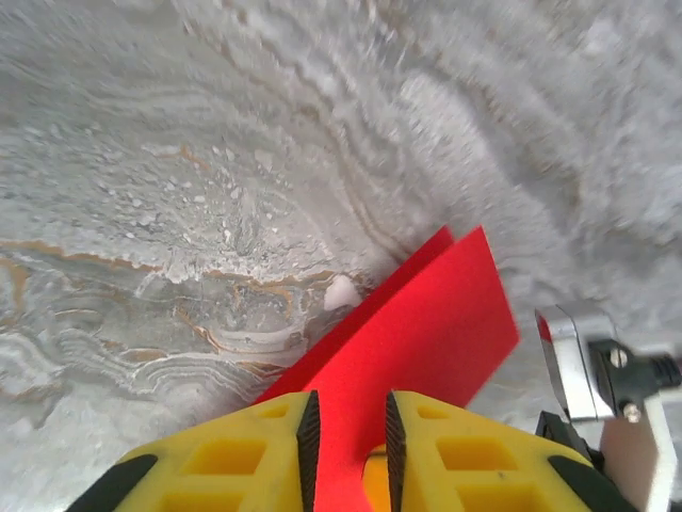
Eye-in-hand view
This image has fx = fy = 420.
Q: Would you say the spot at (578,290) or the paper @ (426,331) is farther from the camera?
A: The spot at (578,290)
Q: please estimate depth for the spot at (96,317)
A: 163 mm
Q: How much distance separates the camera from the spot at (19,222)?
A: 151 mm
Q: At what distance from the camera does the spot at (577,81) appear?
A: 302 mm
